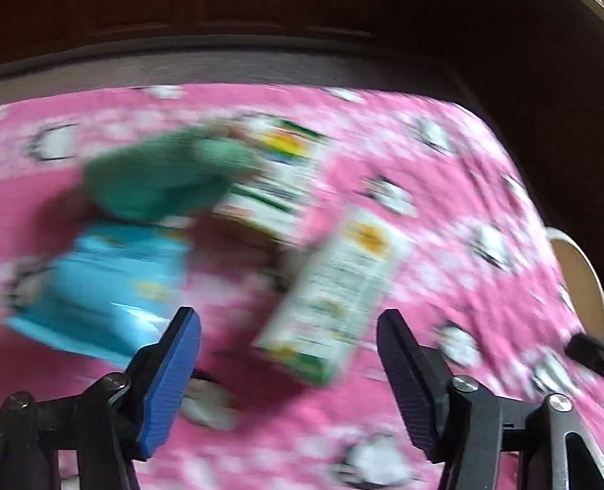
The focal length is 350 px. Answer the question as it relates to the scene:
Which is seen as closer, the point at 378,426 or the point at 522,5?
the point at 378,426

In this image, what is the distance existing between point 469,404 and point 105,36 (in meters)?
1.330

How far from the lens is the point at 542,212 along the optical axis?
1.125 metres

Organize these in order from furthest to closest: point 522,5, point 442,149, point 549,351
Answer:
point 522,5 > point 442,149 > point 549,351

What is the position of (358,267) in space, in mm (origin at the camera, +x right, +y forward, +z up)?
(35, 214, -14)

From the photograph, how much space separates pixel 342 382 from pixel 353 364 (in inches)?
0.59

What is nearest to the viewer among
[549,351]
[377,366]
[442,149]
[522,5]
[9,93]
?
[377,366]

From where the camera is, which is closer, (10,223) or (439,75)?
(10,223)

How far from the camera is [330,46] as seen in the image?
4.050 feet

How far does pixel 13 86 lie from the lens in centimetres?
82.5

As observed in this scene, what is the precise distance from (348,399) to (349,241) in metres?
0.106

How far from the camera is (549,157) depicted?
104.4cm

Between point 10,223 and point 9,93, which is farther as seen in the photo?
point 9,93

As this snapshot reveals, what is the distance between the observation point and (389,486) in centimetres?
18.6

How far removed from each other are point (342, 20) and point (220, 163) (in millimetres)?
1254

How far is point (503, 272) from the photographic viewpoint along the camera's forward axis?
294 millimetres

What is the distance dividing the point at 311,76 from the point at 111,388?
1.292 m

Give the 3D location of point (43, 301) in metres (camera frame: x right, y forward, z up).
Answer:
(-0.129, 0.138, -0.030)

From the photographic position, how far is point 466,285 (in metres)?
0.278

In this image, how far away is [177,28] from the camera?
0.983m

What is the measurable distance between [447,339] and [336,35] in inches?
51.26

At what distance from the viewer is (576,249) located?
483mm

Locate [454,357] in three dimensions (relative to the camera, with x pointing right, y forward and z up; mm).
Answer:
(120, 244, -89)
